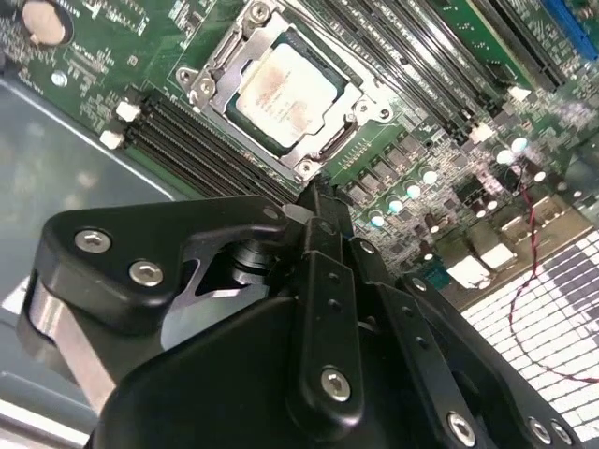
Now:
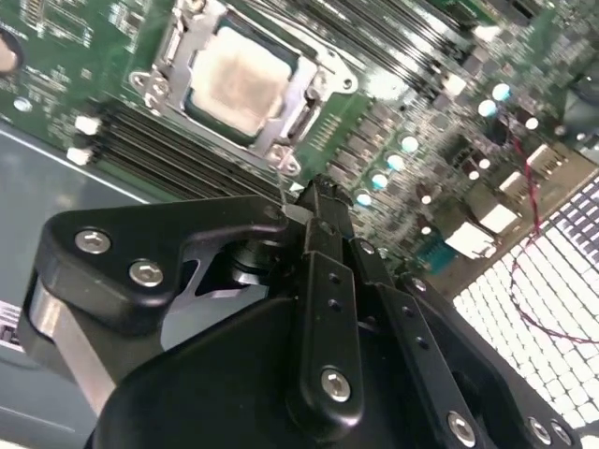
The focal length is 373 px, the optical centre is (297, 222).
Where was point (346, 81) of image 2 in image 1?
[384, 111]
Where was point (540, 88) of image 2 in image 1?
[551, 146]
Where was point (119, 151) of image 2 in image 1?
[150, 140]
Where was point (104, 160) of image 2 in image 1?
[133, 147]
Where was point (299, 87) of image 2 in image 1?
[340, 110]
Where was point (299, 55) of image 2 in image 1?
[347, 81]
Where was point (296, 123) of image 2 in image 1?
[330, 142]
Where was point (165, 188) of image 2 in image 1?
[189, 182]
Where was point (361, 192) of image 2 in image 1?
[376, 213]
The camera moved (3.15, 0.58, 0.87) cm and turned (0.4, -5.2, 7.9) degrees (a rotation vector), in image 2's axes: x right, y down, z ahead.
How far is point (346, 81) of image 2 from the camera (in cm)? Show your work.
In image 1: (384, 111)
Lens distortion: small
Corrected for the turn = (384, 111) rotated by (-0.4, 5.2, -7.9) degrees = (404, 98)
Shift in x = 404 - 346 = 58 px
Pixels from centre = 404 - 297 = 107 px
Depth = (focal length × move right - pixels from centre × move ahead) / shift = (373 × 3.15 - 107 × 0.87) / 58 = (1174.95 - 93.09) / 58 = 1081.86 / 58 = 18.7 cm
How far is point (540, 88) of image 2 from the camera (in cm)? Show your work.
In image 1: (551, 146)
Lens distortion: small
Corrected for the turn = (551, 146) rotated by (-0.4, 5.2, -7.9) degrees = (589, 105)
Shift in x = 589 - 540 = 49 px
Pixels from centre = 589 - 297 = 292 px
Depth = (focal length × move right - pixels from centre × move ahead) / shift = (373 × 3.15 - 292 × 0.87) / 49 = (1174.95 - 254.04) / 49 = 920.91 / 49 = 18.8 cm
